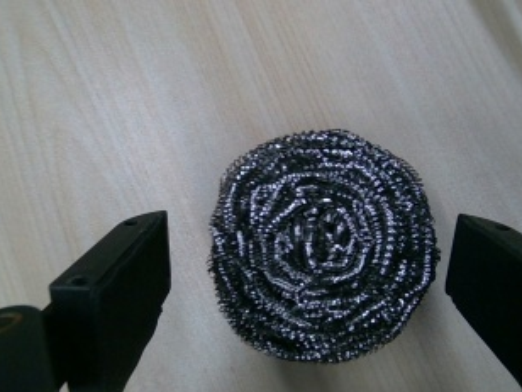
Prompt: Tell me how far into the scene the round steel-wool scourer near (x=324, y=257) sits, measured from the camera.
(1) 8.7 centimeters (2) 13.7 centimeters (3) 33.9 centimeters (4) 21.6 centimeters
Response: 1

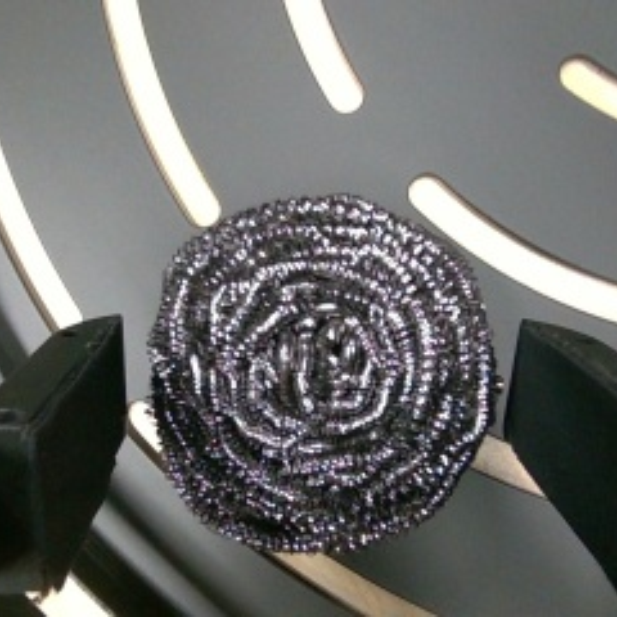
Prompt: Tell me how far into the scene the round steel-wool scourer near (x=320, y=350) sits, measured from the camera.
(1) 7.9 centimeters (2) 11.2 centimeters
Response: 1

